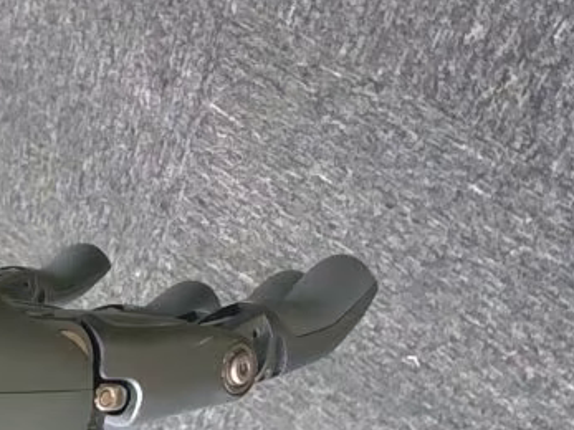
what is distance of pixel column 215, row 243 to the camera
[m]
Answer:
about 0.923 m
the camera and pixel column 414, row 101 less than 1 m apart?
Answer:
yep
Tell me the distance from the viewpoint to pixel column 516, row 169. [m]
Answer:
about 0.648 m
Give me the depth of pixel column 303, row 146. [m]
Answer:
about 0.776 m
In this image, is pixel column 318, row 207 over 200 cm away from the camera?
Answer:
nope
